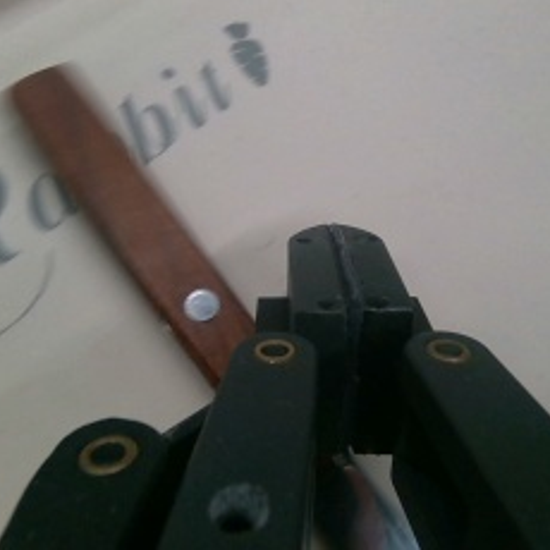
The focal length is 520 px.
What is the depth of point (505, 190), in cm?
13.4
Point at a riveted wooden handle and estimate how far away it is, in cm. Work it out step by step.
Location: (130, 216)
Endpoints: (107, 240), (161, 200)
Size in the image = sqrt((161 - 107)^2 + (240 - 200)^2) = 67 px
Actual size ≈ 1.4 cm
Distance from the camera = focal length * actual size / size in the image = 520 * 1.4 / 67 = 10.9 cm
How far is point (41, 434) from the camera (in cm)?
9.7
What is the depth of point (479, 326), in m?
0.121
